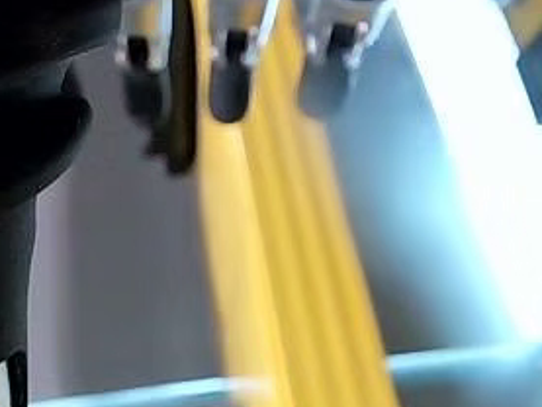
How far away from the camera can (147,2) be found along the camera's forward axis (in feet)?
0.478

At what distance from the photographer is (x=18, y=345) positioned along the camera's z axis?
85mm

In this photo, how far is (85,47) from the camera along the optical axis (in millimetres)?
64

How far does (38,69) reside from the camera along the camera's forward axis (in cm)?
5.8

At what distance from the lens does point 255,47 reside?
0.178 m
